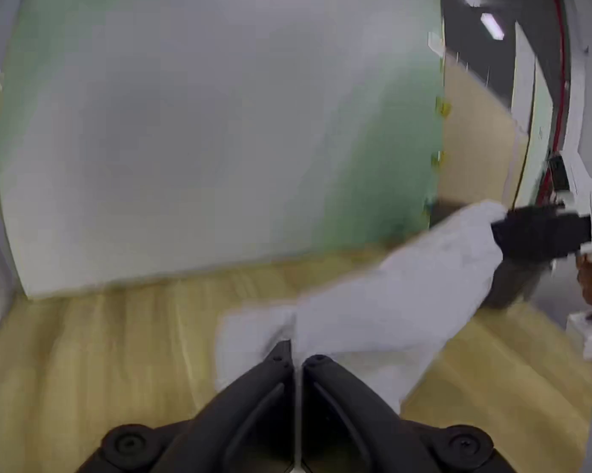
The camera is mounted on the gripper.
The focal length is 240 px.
From the camera's viewpoint, the farther of the spot at x=377, y=107 and the spot at x=354, y=396 is the spot at x=377, y=107.
The segment joining the spot at x=247, y=71 and the spot at x=194, y=222 has a length of 31 cm.
Relative to the camera, the spot at x=247, y=71 sits at a depth of 38 cm.
